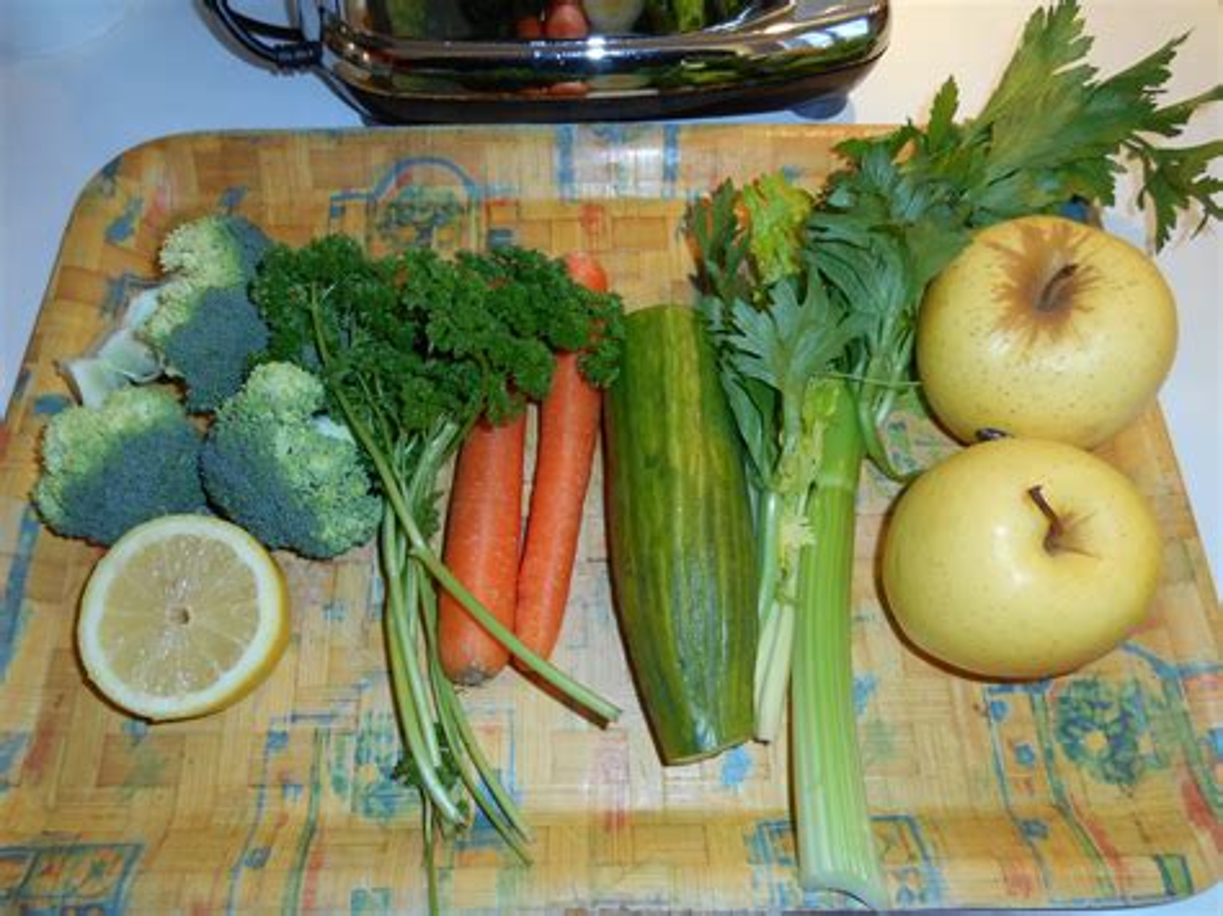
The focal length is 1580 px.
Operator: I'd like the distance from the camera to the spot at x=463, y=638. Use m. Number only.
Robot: 0.479
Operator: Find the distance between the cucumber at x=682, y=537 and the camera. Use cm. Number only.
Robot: 47.3
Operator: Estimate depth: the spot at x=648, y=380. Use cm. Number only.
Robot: 49.7
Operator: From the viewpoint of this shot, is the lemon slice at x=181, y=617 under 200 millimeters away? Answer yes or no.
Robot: no
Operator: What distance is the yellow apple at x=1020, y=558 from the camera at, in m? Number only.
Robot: 0.442
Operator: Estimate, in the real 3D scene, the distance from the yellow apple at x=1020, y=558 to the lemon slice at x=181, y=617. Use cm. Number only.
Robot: 24.3
